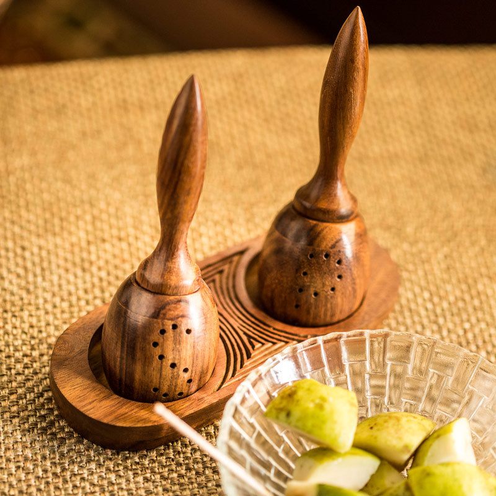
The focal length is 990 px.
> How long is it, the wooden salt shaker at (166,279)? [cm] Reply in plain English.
The estimate for the length of the wooden salt shaker at (166,279) is 14 centimetres.
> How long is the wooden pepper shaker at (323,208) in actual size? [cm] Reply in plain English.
Judging from the image, the wooden pepper shaker at (323,208) is about 15 centimetres long.
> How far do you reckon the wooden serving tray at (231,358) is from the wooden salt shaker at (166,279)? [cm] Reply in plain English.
Measured in 3D, the distance from the wooden serving tray at (231,358) to the wooden salt shaker at (166,279) is 7 centimetres.
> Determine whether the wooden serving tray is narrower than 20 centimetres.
yes
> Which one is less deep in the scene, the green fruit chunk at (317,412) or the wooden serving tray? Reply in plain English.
Comparing how far the green fruit chunk at (317,412) and the wooden serving tray are from the camera, the nearer is the green fruit chunk.
